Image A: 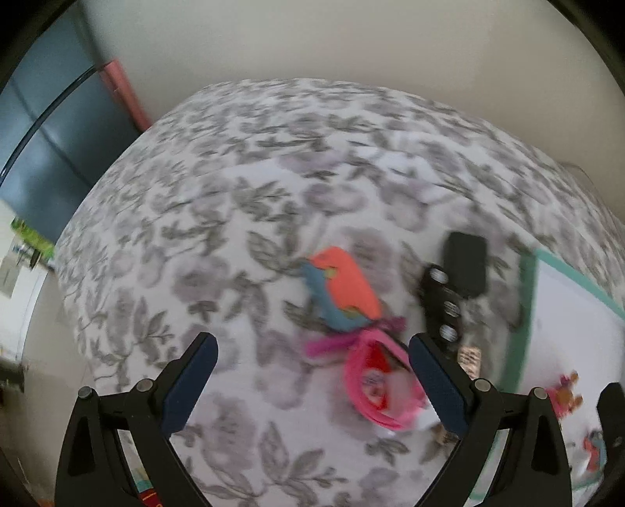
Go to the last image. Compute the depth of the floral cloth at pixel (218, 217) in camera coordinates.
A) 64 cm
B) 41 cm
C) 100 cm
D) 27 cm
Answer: D
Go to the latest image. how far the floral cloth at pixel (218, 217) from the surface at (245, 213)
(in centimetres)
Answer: 3 cm
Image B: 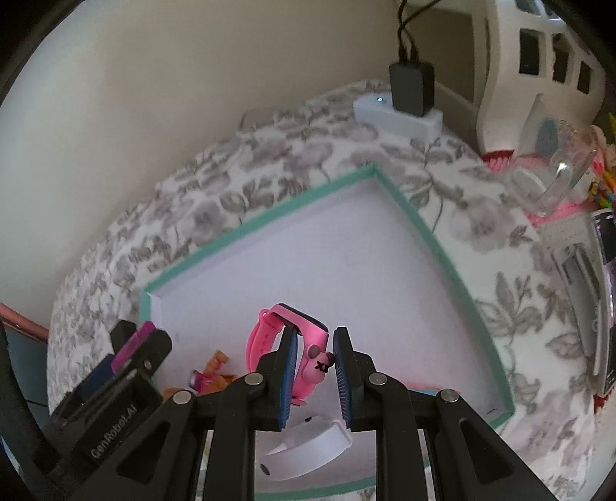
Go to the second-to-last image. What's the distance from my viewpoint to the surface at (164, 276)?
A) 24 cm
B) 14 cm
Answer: A
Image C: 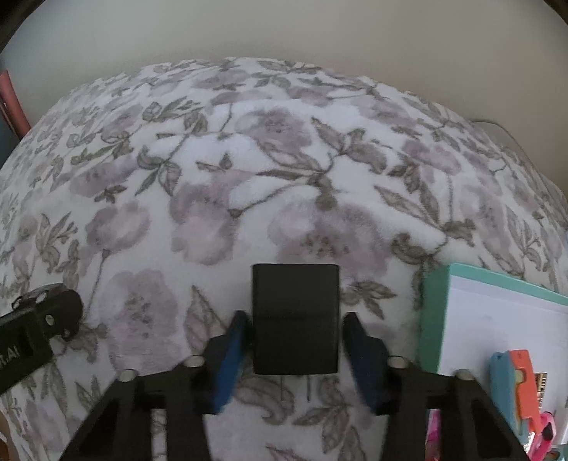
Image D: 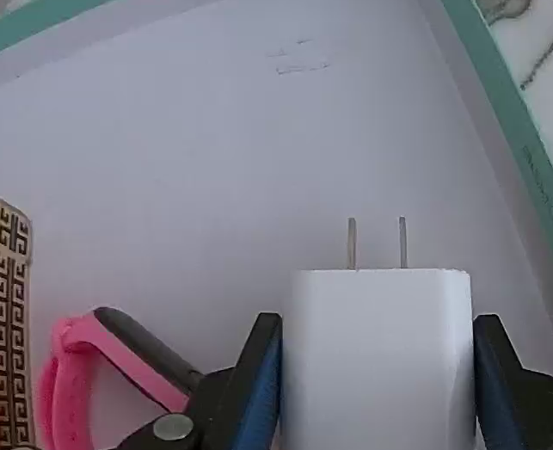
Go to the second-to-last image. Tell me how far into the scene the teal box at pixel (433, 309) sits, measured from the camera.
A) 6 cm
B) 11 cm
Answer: B
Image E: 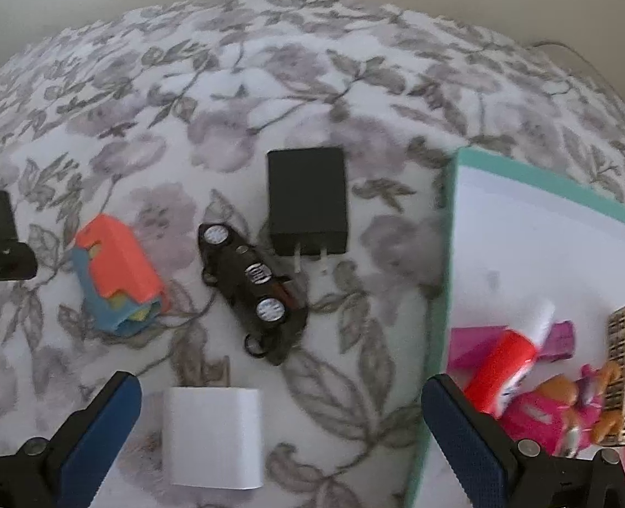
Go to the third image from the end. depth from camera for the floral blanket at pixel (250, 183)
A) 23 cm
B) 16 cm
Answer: B
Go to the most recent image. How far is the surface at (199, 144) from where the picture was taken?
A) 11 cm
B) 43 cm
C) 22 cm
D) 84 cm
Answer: C
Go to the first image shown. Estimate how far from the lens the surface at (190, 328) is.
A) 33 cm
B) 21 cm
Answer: B
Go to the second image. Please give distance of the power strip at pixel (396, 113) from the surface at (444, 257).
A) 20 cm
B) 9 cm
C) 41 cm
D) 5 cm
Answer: A
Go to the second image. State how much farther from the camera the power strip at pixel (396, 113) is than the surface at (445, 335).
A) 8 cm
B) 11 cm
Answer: A
